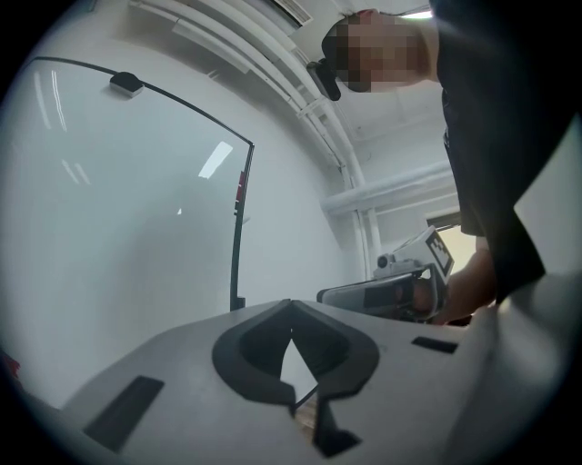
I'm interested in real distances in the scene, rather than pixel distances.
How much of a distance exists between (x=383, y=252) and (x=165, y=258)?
1945 millimetres

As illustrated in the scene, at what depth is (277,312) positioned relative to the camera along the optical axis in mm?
85

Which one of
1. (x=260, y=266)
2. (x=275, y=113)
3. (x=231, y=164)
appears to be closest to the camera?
(x=231, y=164)

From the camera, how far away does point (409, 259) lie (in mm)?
144

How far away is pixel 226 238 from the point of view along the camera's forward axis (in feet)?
1.233

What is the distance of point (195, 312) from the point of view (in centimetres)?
26.6

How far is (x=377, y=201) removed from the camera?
4.683 ft

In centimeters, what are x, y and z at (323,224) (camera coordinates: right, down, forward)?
(39.2, -9.7, 165.2)

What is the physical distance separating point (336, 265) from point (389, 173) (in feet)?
4.762

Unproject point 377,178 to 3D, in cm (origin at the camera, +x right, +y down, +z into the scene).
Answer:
(118.5, -74.5, 162.8)

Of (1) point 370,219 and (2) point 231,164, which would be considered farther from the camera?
(1) point 370,219

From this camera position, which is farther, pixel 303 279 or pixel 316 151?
pixel 316 151

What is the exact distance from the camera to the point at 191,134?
0.325 m

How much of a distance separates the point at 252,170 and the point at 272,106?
118.0 cm

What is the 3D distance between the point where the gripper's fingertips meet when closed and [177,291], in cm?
31.6

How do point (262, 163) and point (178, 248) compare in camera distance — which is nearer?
point (178, 248)

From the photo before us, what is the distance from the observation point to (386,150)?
5.353ft

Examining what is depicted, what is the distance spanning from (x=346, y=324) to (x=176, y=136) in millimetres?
550

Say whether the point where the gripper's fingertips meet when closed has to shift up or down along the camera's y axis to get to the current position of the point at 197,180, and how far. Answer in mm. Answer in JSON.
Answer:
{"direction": "up", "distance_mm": 204}

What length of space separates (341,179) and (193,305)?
2.264 meters

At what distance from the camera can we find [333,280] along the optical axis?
1.579 meters

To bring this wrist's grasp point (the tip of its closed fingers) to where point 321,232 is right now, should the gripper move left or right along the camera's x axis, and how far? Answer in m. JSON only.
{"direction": "right", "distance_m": 0.344}

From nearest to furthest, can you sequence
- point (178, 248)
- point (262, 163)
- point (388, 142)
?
point (178, 248), point (262, 163), point (388, 142)

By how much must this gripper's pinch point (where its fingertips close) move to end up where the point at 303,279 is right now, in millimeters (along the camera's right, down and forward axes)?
(97, 356, 1051)

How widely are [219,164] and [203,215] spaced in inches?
7.43

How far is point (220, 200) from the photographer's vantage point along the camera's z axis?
0.382 m

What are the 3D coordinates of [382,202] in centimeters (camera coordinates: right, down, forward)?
(108.5, -35.5, 144.3)
